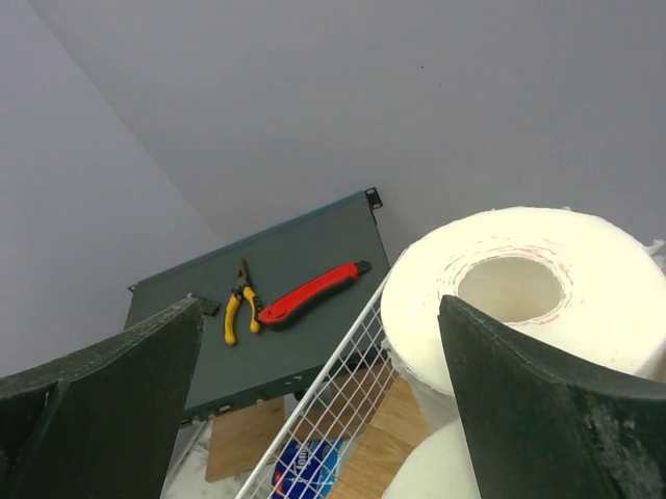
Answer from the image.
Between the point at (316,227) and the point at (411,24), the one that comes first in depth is the point at (411,24).
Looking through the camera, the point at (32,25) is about 25.0 in away.
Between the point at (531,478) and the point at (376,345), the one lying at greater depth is the point at (376,345).
